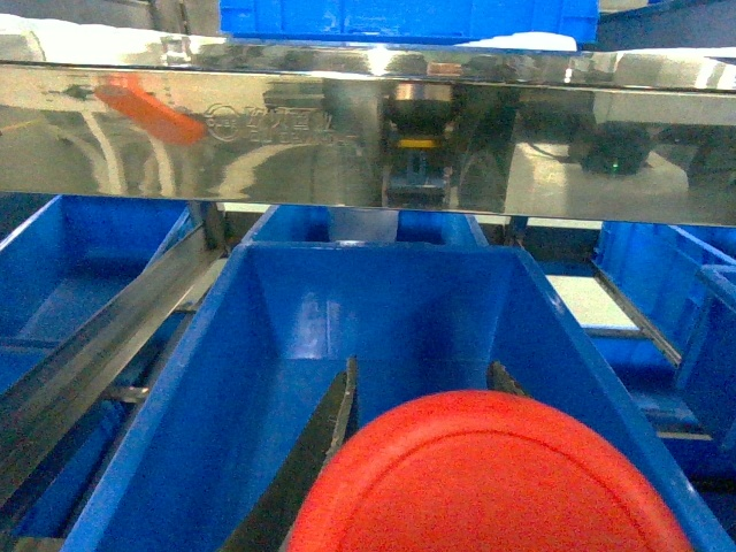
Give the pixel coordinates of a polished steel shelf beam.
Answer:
(368,128)

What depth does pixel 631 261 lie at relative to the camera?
0.857m

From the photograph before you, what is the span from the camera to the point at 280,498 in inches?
2.54

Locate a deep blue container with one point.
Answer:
(380, 289)

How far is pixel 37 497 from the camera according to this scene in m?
0.487

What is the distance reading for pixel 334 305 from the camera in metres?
0.611

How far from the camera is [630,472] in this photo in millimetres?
63

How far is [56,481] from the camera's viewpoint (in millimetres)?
523

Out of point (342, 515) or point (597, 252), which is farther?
point (597, 252)

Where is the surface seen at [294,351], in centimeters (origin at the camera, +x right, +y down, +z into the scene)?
(-11.6, 9.1, 64.3)

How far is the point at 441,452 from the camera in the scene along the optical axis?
0.063 m

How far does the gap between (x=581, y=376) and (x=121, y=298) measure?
2.086 ft

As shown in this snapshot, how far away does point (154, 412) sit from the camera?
31.6cm

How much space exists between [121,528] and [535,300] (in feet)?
1.364

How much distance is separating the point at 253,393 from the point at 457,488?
520 millimetres

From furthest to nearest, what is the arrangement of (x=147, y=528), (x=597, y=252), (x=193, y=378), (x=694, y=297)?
1. (x=597, y=252)
2. (x=694, y=297)
3. (x=193, y=378)
4. (x=147, y=528)

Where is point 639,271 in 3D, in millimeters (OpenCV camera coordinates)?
(470, -25, 831)

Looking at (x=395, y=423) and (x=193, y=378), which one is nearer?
(x=395, y=423)

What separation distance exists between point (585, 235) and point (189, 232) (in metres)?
0.823
